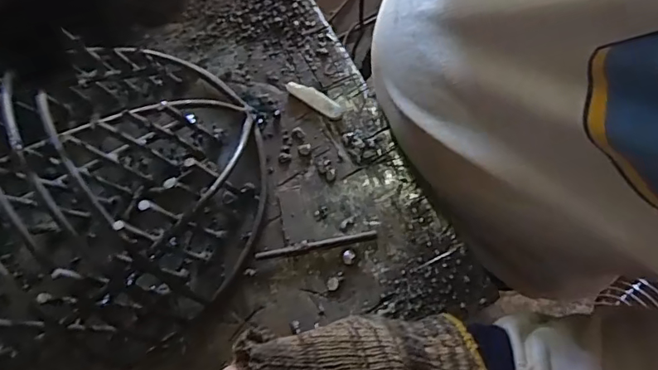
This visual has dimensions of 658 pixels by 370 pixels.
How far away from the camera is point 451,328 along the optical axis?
0.285 m

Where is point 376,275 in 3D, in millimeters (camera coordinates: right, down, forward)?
(33, 63, 347)

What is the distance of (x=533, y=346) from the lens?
28.2cm

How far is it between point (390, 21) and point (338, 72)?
78 millimetres

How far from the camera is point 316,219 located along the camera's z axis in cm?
35.9

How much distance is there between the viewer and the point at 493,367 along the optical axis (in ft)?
0.945

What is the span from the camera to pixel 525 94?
8.66 inches

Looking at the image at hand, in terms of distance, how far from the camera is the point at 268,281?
0.353m

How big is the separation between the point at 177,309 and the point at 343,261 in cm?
12.1

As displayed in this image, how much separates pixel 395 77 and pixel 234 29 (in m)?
0.160

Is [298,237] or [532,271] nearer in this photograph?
[298,237]

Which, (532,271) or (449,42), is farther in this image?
(532,271)

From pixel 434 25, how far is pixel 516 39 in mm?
63

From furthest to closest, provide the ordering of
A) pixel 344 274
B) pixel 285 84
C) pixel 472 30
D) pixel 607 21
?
pixel 285 84 → pixel 344 274 → pixel 472 30 → pixel 607 21

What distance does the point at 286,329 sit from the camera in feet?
1.122

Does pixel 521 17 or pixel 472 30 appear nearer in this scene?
pixel 521 17

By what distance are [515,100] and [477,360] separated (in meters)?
0.141

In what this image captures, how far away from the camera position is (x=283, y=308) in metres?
0.348

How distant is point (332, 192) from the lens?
36.5cm

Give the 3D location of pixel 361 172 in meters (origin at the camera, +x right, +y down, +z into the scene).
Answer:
(0.024, -0.009, 0.366)

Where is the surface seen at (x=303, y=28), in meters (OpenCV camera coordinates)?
(-0.020, -0.124, 0.398)

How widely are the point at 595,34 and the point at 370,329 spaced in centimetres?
17.9

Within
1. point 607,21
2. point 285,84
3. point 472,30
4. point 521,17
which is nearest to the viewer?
point 607,21
